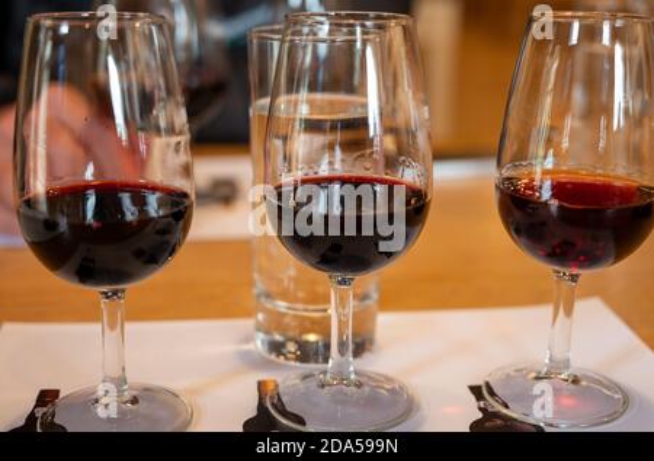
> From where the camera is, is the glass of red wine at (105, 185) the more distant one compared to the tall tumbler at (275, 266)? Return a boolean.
false
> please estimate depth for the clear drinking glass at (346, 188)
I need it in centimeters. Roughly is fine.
Approximately 52 centimeters.
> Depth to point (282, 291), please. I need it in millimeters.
About 595 millimeters.
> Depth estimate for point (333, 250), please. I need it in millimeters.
It's roughly 515 millimeters from the lens.
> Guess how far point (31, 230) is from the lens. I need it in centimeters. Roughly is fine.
Roughly 50 centimeters.
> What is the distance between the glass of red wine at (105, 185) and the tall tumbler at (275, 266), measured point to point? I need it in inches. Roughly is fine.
Approximately 4 inches.
